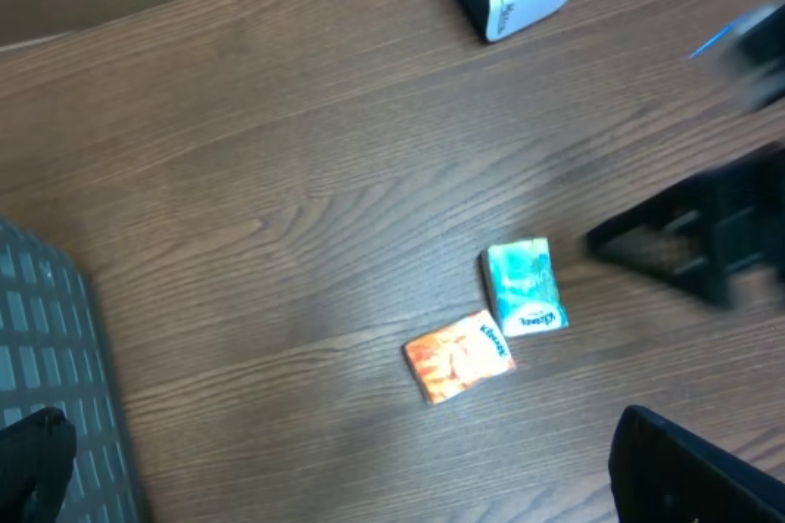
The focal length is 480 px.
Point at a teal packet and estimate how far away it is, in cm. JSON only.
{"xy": [526, 307], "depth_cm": 37.6}
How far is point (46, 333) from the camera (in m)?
0.323
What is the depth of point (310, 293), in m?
0.425
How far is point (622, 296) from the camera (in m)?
0.400
